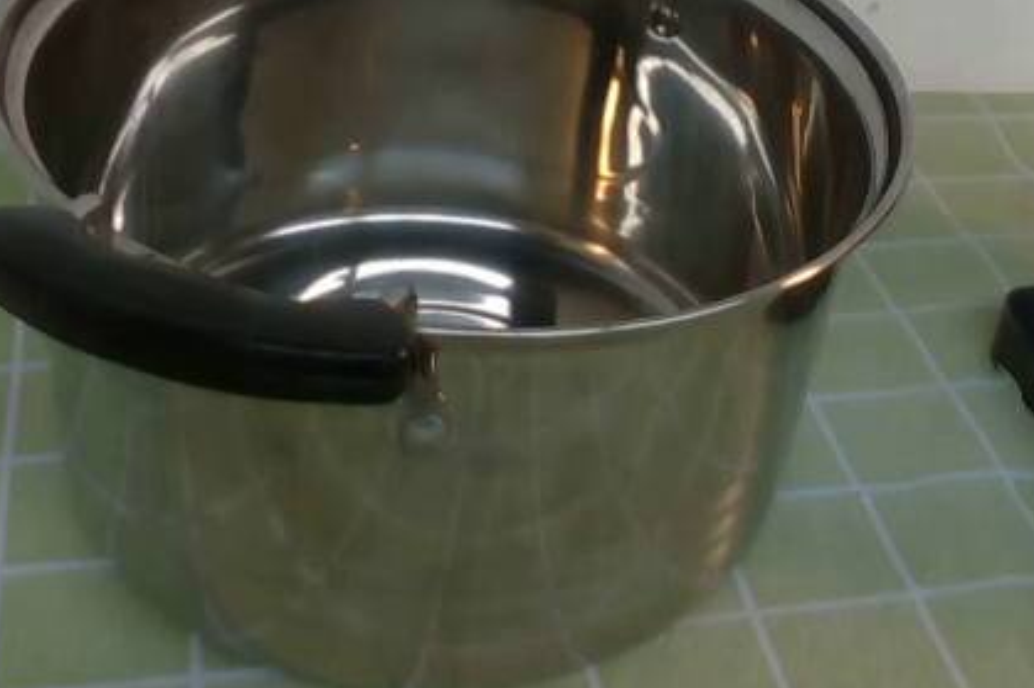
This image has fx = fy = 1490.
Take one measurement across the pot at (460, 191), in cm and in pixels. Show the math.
Actual span ≈ 23.8 cm
Edge pixels: (64, 427), (874, 39)
Apparent span = √((874 - 64)² + (427 - 39)²) = 898 px
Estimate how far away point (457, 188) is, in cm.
53.1
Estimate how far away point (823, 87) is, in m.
0.433
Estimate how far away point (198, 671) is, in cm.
37.6
